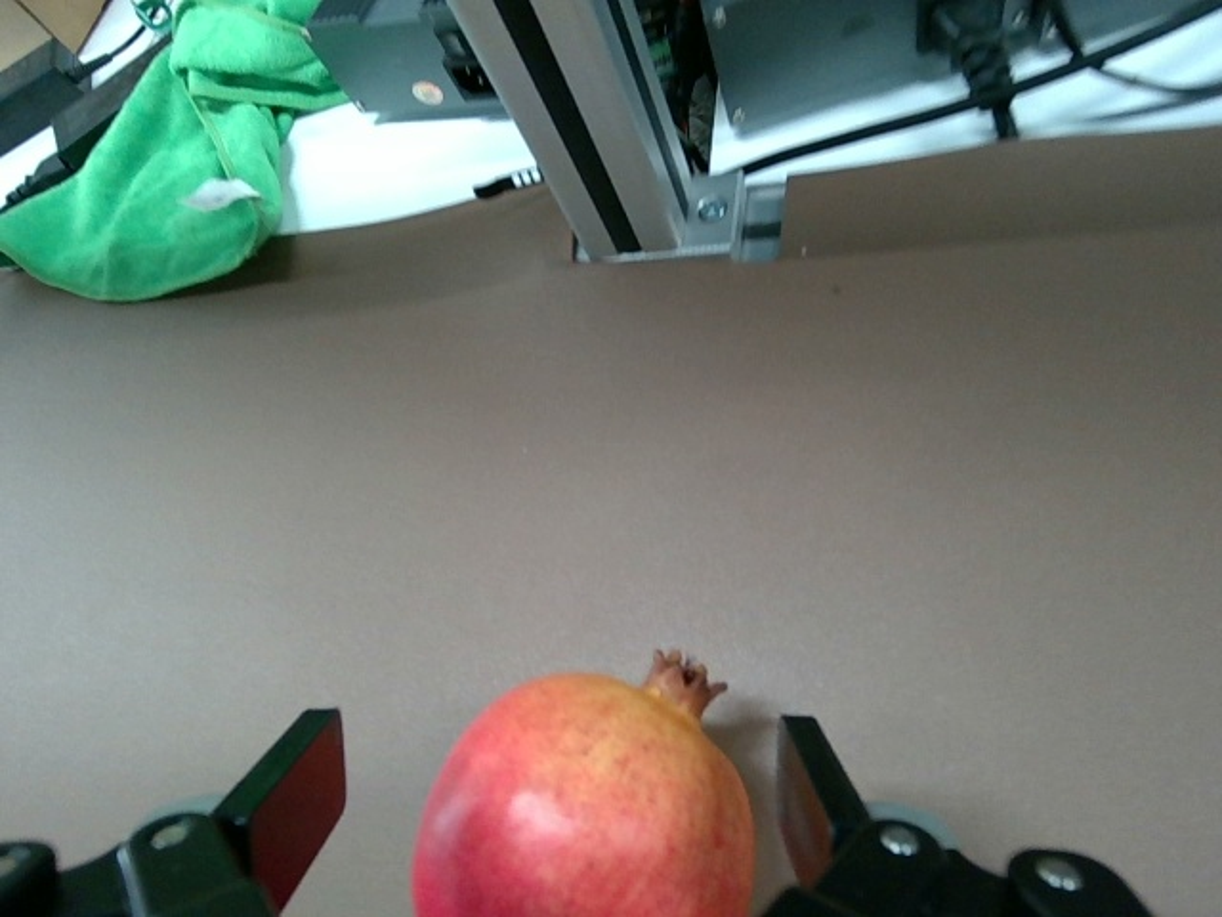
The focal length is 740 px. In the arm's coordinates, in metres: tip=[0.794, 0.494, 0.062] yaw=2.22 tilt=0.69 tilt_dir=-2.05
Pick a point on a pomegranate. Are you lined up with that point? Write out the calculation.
Pomegranate: at (583, 801)
Going straight down, the gripper lands at: (567, 730)
Offset right in the picture ≈ 0.009 m
Offset up in the picture ≈ -0.015 m
Picture right, in the arm's axes = (cos(yaw), sin(yaw)) = (cos(2.22), sin(2.22)) = (-0.605, 0.797)
Picture up, in the arm's axes = (-sin(yaw), cos(yaw)) = (-0.797, -0.605)
Move = offset right · picture right + offset up · picture up = 0.009 · (-0.605, 0.797) + (-0.015) · (-0.797, -0.605) = (0.007, 0.016) m
Goal = tip + move = (0.794, 0.494) + (0.007, 0.016) = (0.801, 0.510) m
Length of the move = √(0.007² + 0.016²) = 0.017 m
Lined up (within 0.02 m)? 0.017 < 0.02, so yes
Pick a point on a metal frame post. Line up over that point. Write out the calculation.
Metal frame post: at (611, 134)
Going straight down, the gripper lands at: (567, 730)
Offset right in the picture ≈ 0.015 m
Offset up in the picture ≈ 0.186 m
Picture right, in the arm's axes = (cos(yaw), sin(yaw)) = (cos(2.22), sin(2.22)) = (-0.605, 0.797)
Picture up, in the arm's axes = (-sin(yaw), cos(yaw)) = (-0.797, -0.605)
Move = offset right · picture right + offset up · picture up = 0.015 · (-0.605, 0.797) + 0.186 · (-0.797, -0.605) = (-0.157, -0.101) m
Goal = tip + move = (0.794, 0.494) + (-0.157, -0.101) = (0.637, 0.393) m
Length of the move = √((-0.157)² + (-0.101)²) = 0.187 m
Lined up to begin with (within 0.02 m)? 0.187 ≥ 0.02, so no
